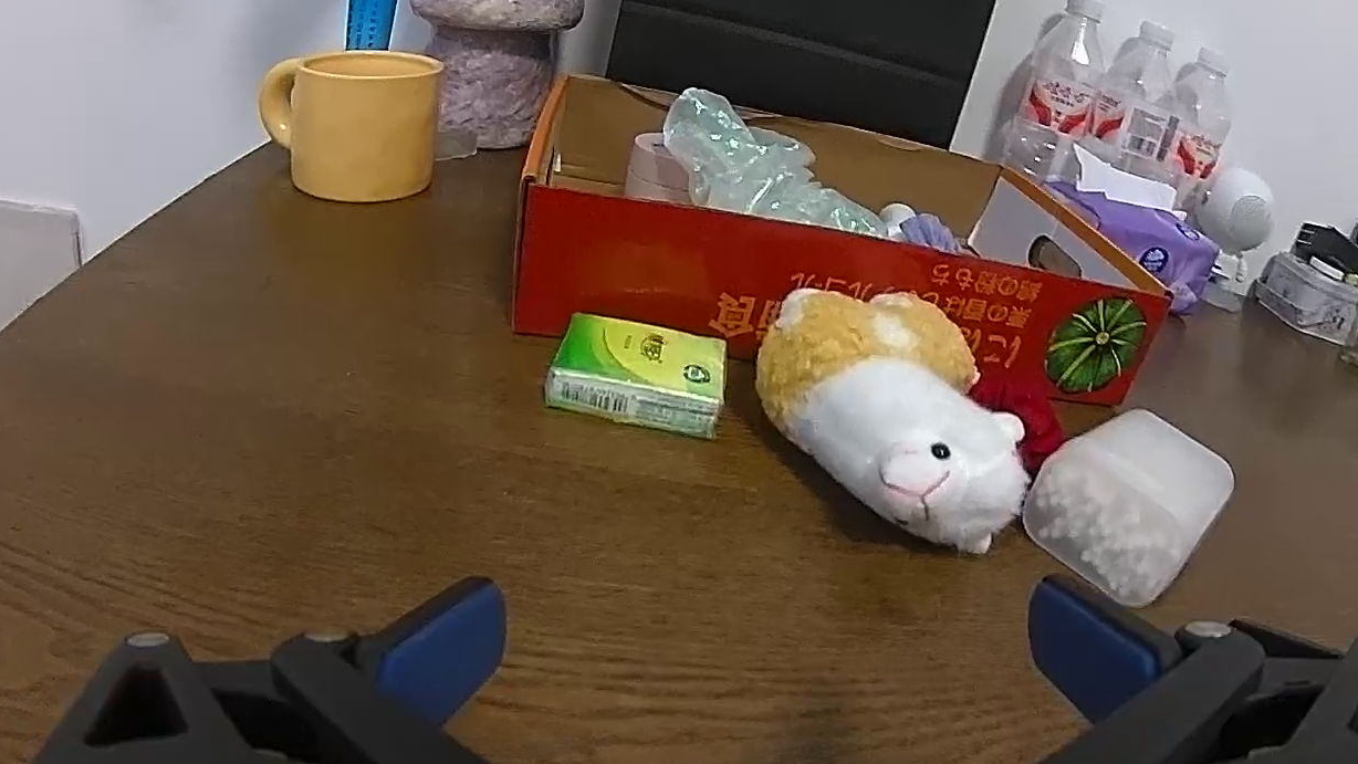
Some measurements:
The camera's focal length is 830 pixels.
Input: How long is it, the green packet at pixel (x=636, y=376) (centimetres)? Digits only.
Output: 6.8
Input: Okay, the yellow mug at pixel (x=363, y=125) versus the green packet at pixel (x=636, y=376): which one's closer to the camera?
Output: green packet
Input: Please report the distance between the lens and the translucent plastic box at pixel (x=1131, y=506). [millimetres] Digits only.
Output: 280
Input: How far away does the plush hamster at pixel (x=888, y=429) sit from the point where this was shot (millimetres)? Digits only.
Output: 276
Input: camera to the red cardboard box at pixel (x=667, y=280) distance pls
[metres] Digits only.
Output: 0.351
